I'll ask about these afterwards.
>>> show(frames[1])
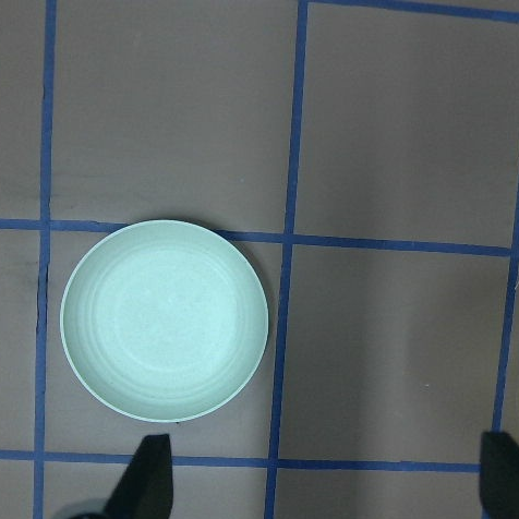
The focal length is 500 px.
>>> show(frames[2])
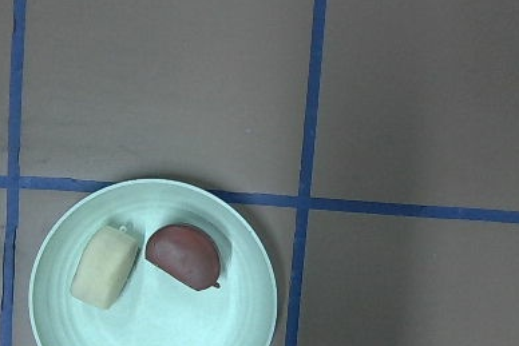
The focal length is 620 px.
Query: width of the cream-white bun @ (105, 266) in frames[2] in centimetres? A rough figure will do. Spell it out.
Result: Four centimetres.
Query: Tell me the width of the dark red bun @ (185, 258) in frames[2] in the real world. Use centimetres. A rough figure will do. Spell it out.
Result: Six centimetres.
